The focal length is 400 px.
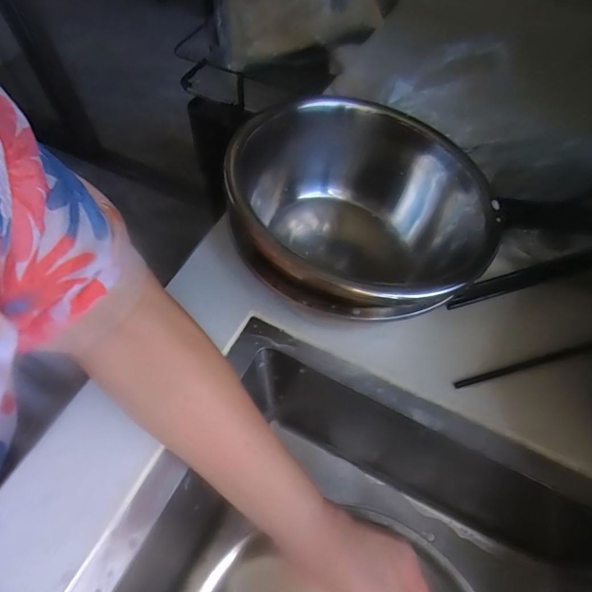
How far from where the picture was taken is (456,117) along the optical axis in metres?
0.473

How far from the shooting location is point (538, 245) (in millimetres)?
392

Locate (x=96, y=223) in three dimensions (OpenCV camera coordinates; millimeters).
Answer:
(-113, -41, 227)

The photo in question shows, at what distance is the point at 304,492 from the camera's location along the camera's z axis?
26.2cm

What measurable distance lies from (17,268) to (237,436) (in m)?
0.157

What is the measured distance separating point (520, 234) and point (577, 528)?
0.973 ft

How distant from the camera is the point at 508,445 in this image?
30.9 cm

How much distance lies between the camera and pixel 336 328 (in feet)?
1.167

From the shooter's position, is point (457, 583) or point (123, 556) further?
point (457, 583)

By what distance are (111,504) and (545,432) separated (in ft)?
1.078

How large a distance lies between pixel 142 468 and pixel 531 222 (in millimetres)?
398

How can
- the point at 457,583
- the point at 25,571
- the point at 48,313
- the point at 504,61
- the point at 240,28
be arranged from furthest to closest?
the point at 240,28
the point at 504,61
the point at 457,583
the point at 25,571
the point at 48,313

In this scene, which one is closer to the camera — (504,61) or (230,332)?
(230,332)

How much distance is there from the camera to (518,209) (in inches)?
14.76

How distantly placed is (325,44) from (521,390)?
22.47 inches

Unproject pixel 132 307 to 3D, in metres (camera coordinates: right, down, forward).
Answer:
(-0.100, 0.007, 0.247)

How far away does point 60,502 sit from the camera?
0.282m

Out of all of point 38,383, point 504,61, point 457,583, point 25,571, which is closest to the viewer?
point 25,571

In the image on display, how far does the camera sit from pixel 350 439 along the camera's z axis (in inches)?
19.69

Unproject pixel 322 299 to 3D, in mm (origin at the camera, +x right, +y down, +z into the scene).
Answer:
(18, 2, 270)

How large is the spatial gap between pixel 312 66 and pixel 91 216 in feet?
1.547

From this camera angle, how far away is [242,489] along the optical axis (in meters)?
0.260
